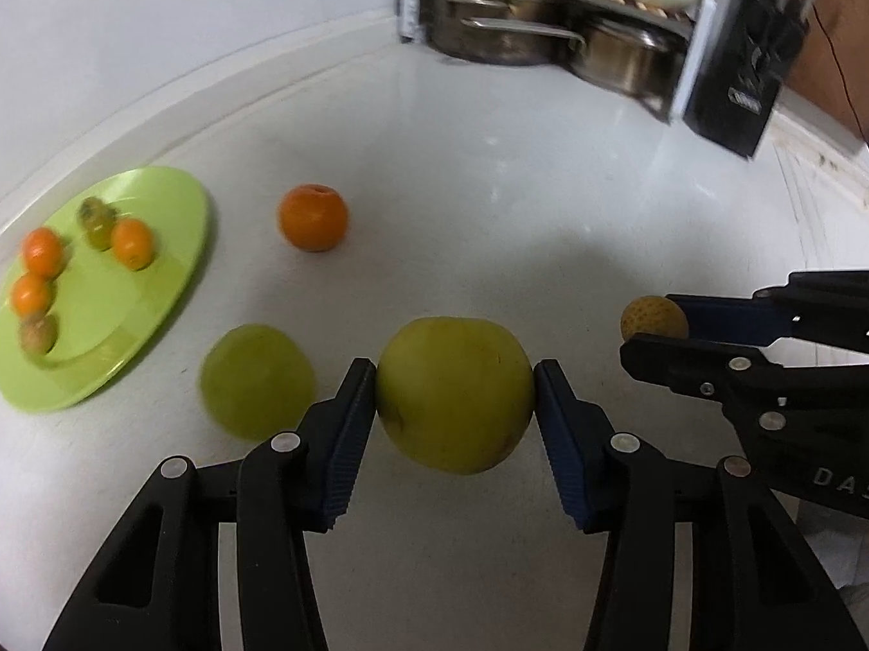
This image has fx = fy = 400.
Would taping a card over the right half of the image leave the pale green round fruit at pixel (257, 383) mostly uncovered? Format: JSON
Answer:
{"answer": "yes"}
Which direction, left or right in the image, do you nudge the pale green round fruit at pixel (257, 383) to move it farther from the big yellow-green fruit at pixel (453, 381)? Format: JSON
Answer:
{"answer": "left"}
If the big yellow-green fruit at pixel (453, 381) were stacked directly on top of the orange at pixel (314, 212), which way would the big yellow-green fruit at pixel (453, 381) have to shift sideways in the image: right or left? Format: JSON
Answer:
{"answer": "left"}
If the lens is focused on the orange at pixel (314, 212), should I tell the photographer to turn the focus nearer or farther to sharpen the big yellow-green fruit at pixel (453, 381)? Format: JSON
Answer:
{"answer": "nearer"}
